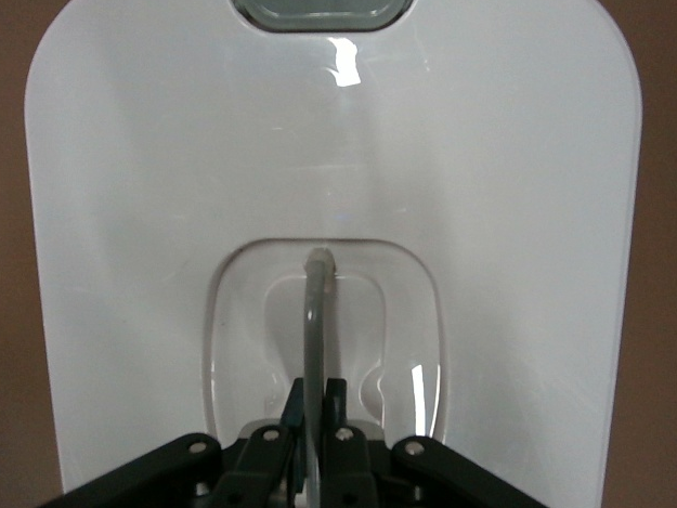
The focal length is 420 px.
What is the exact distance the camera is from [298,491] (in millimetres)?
131

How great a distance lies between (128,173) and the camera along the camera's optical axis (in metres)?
0.157

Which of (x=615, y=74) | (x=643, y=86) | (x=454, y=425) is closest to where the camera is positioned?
(x=615, y=74)

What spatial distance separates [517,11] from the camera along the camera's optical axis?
5.41 inches

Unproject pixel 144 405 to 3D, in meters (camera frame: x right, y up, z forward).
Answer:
(-0.080, -0.063, 0.172)

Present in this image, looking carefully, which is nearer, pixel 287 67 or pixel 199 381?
pixel 287 67

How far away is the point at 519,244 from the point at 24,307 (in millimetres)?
427

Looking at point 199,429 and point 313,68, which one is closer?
point 313,68

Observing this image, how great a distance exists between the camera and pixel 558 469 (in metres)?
0.167

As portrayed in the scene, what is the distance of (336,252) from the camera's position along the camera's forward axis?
0.162 metres

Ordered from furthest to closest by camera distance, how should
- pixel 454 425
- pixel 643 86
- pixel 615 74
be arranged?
1. pixel 643 86
2. pixel 454 425
3. pixel 615 74

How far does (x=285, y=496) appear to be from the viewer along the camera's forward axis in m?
0.100

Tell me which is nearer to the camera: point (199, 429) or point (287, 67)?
point (287, 67)

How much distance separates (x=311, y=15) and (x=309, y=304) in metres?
0.100

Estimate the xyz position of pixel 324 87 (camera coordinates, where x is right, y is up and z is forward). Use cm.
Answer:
(-0.5, 5.9, 14.8)

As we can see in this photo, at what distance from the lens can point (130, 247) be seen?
0.535ft

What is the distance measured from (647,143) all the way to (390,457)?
0.252 m

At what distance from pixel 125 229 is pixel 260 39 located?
3.39 inches

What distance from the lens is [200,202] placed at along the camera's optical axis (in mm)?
159

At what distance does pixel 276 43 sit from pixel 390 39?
3.9cm

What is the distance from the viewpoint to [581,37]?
139mm

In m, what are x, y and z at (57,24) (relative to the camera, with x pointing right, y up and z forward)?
(-0.097, 0.079, 0.146)

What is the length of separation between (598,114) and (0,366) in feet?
1.670
